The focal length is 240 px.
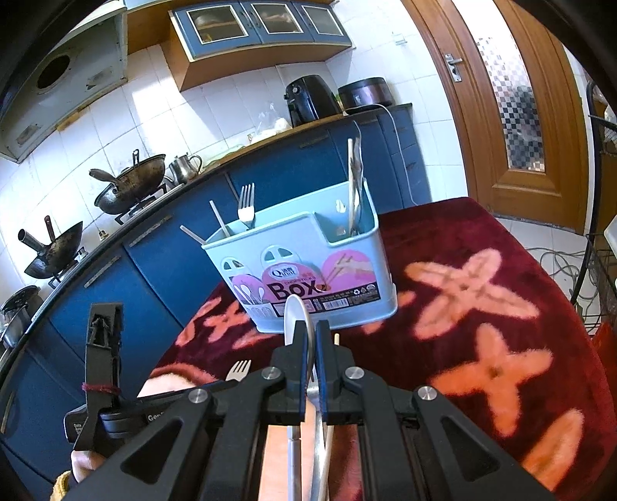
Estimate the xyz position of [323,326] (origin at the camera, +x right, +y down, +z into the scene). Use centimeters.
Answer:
(0.7, 3.0, 11.7)

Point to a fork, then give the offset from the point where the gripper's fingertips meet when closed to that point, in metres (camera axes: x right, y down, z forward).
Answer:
[245, 204], offset (-0.086, -0.121, 0.172)

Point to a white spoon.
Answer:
(294, 312)

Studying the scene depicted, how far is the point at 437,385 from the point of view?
0.153 metres

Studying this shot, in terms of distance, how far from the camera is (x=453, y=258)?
274mm

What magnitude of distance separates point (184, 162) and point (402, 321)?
42.25 inches

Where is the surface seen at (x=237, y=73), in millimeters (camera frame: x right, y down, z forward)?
(-418, -1131, 986)

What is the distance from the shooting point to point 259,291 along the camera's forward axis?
0.861ft

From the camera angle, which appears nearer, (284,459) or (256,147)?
(284,459)

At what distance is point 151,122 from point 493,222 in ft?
4.477

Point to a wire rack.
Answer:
(601, 269)

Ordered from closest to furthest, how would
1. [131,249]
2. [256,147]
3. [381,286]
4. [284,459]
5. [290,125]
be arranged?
[284,459] < [381,286] < [131,249] < [256,147] < [290,125]

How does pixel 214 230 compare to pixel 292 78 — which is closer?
pixel 214 230

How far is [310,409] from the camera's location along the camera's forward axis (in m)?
0.181

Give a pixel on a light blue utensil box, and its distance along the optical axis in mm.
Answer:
[308, 262], 226 mm

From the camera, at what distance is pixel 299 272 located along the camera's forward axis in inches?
9.05

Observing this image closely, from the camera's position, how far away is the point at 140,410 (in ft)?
0.357

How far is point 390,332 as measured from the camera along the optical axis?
22.6 centimetres

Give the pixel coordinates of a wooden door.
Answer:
(520, 115)

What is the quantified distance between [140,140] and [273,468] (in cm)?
129.8

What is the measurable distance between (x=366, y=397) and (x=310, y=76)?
4.350 ft

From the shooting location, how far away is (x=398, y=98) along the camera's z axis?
1.164 meters
